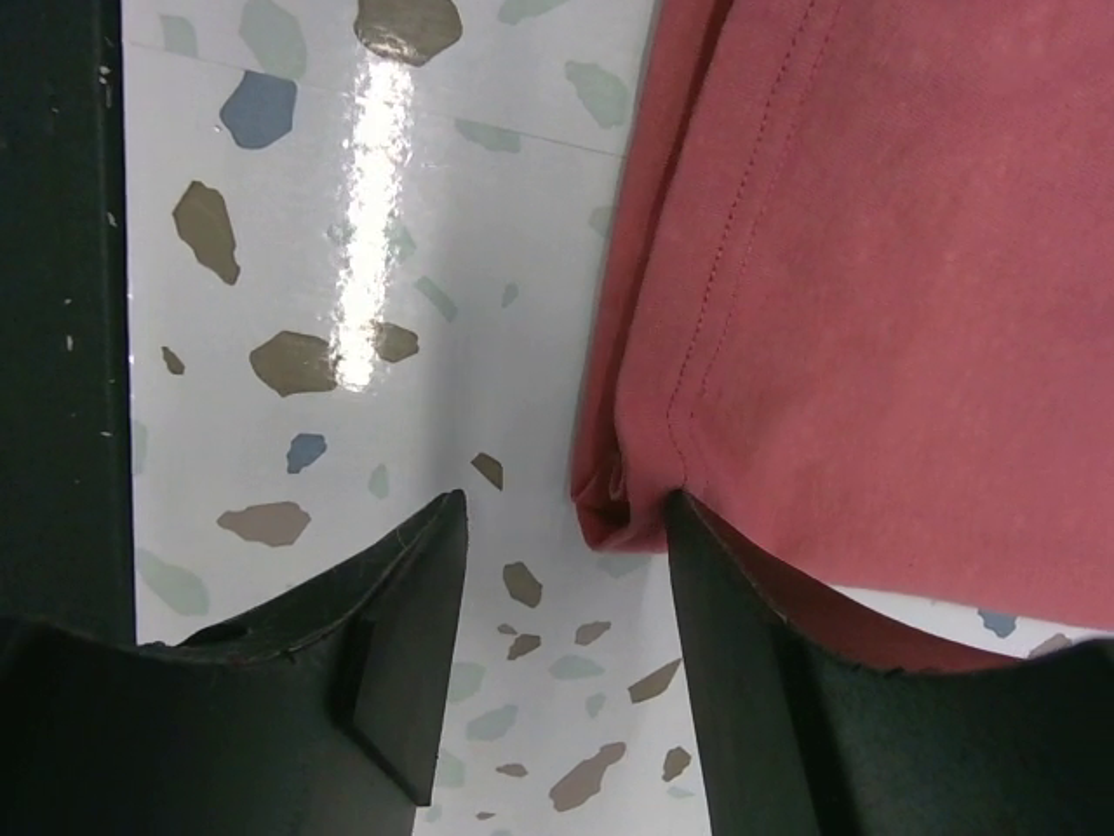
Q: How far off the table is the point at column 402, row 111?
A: It's 0.000 m up.
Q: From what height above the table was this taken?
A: The camera is at 0.144 m.
